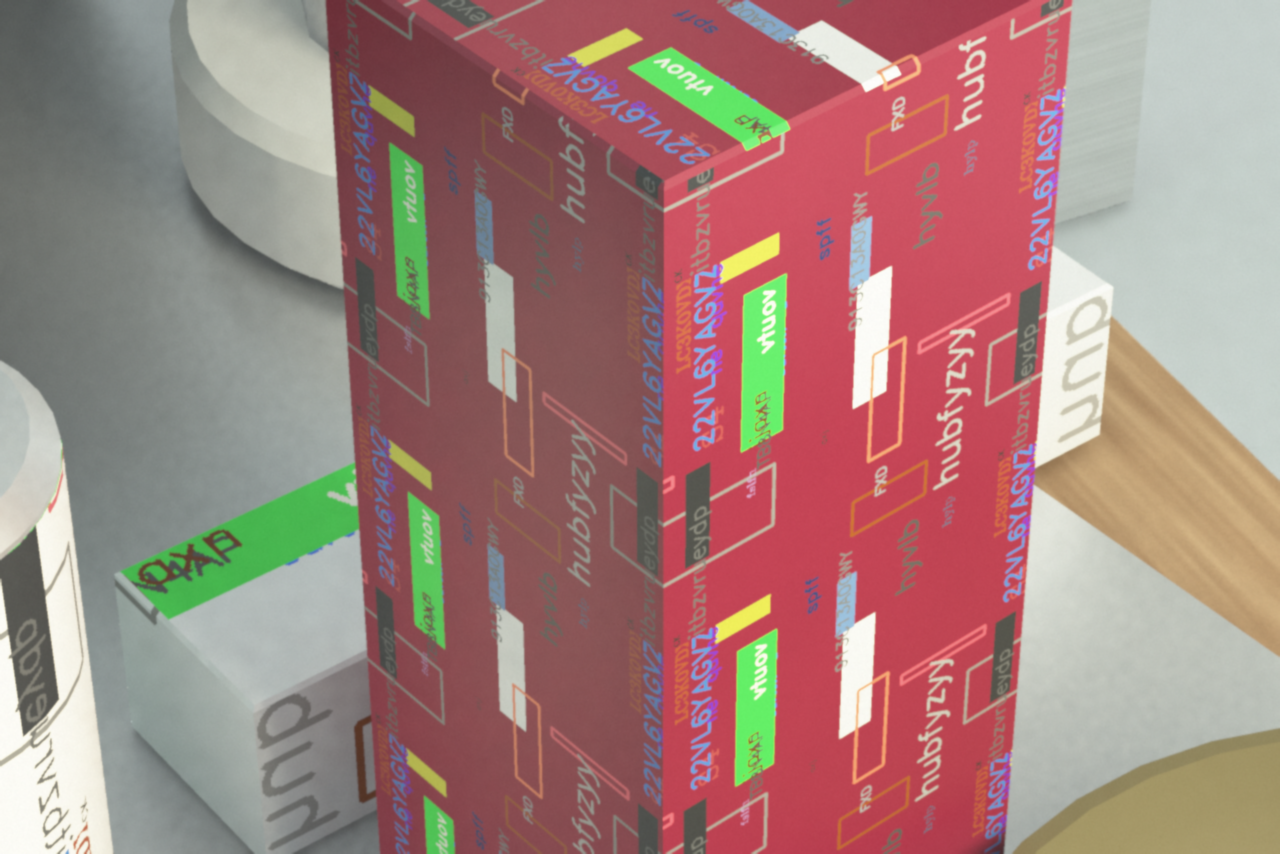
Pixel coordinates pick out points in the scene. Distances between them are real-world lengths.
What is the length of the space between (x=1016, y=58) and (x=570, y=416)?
0.076 m

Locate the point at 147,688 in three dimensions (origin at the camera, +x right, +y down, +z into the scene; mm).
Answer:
(-85, 45, 662)

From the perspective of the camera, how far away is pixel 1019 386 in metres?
0.541

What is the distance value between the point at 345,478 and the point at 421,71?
18.1 cm

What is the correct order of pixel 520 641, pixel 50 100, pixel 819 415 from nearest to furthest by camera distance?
1. pixel 819 415
2. pixel 520 641
3. pixel 50 100

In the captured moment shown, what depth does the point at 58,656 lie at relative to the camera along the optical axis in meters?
0.555

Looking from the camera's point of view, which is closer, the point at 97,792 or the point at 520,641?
the point at 520,641

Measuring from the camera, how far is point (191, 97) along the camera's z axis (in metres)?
0.780

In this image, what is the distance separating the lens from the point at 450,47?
0.493 meters

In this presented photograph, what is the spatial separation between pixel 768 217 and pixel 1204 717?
0.225 metres

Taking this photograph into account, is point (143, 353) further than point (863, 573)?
Yes

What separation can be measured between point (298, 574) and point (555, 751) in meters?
0.112

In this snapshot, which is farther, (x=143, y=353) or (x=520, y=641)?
(x=143, y=353)

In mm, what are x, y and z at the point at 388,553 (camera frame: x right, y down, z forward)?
(-37, 19, 567)

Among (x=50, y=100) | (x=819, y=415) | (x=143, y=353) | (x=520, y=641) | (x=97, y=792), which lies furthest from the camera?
(x=50, y=100)

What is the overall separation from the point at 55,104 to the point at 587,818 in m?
0.328

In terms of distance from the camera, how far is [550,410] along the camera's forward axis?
512 millimetres

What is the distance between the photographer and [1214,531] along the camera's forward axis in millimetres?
720

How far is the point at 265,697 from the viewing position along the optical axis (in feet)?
2.060

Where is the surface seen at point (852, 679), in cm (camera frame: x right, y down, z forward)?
(3.1, 3.6, 55.0)

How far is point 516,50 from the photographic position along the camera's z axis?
0.491m

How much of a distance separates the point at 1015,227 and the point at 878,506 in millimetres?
44

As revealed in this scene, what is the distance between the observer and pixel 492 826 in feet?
1.897
